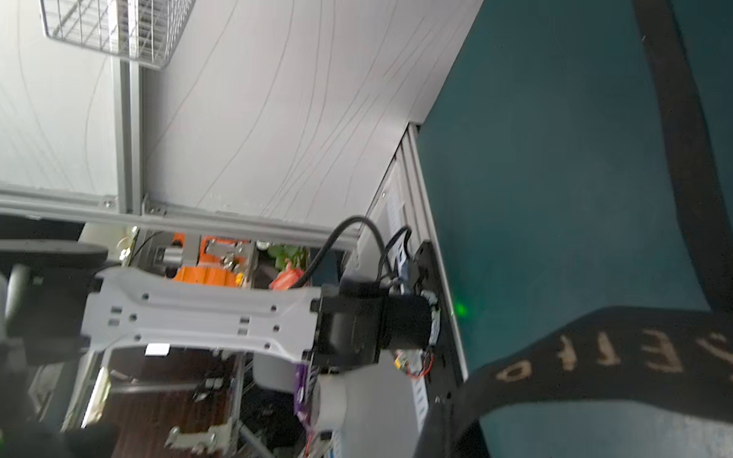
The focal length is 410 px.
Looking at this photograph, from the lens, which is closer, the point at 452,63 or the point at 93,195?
the point at 452,63

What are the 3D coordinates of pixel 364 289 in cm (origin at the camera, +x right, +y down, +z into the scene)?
(0.2, 5.9, 44.7)

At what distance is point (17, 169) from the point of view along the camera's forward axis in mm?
762

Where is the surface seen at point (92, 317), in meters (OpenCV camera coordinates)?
(-0.229, 0.069, 0.409)

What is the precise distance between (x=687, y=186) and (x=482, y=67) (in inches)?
12.23

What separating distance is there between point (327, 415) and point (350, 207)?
0.362 metres

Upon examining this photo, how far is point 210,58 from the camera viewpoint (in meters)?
0.603

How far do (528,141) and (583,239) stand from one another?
0.391 feet

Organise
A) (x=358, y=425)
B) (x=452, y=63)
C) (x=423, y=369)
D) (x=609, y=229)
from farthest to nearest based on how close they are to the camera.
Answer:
(x=358, y=425) > (x=452, y=63) > (x=423, y=369) > (x=609, y=229)

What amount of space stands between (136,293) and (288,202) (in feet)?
1.366

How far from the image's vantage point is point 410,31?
55.6 cm

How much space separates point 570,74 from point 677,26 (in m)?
0.098

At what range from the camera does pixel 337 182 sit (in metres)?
0.778

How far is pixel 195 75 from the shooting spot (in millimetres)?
623

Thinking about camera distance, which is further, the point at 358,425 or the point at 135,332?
the point at 358,425

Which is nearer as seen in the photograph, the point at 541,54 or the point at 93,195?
the point at 541,54

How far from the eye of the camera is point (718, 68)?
20.9cm

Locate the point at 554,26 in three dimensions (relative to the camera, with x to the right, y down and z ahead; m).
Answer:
(0.182, -0.185, 0.357)

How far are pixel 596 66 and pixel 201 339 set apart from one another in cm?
43.0

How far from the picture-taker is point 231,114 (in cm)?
67.2

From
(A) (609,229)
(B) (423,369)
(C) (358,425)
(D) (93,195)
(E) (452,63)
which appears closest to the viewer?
(A) (609,229)

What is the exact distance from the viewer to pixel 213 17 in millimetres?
557

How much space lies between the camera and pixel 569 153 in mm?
320
